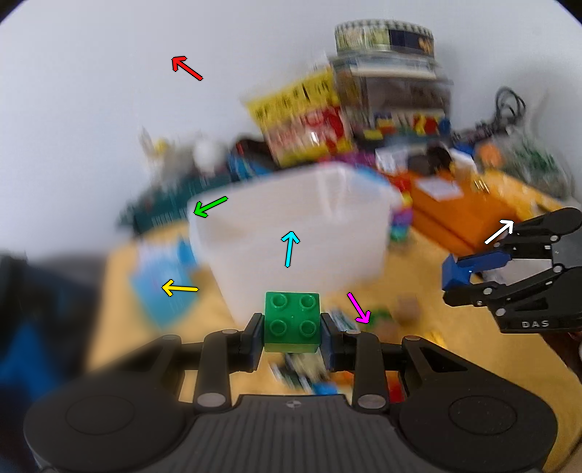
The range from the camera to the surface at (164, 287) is 368mm.
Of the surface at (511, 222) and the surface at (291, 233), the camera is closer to the surface at (291, 233).
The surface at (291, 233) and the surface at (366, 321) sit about 152mm from each other.
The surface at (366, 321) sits 337mm from the camera.
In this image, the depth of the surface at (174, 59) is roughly 542mm.
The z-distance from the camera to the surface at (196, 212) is 382mm.
